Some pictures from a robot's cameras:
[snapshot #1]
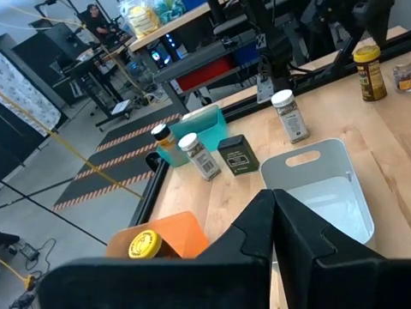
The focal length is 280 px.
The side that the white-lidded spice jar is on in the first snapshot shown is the right.
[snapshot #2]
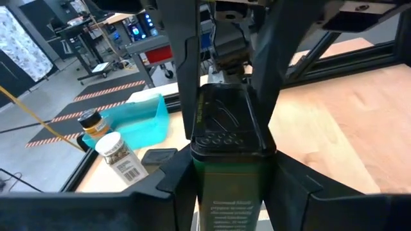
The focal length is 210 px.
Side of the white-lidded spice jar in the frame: left.
